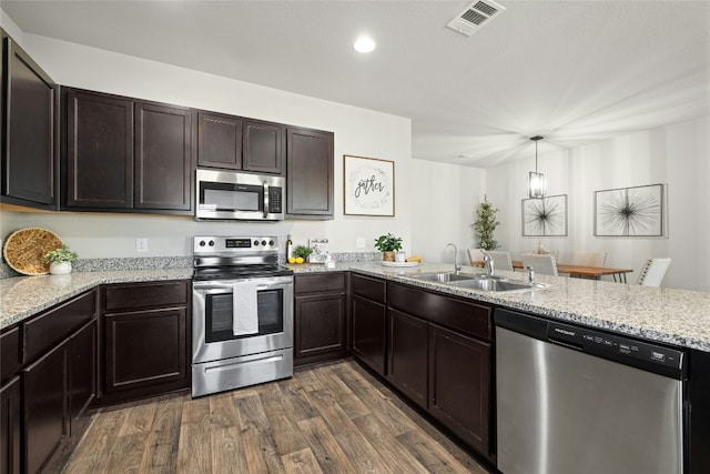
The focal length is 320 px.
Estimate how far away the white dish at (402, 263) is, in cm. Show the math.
Edges: (381, 263), (418, 264)
Physical size ~ 37.1 cm
Size in pixels = sqrt((418 - 381)**2 + (264 - 263)**2) = 37 px
Depth = focal length * physical size / size in pixels = 320 * 37.1 / 37 = 320.9 cm
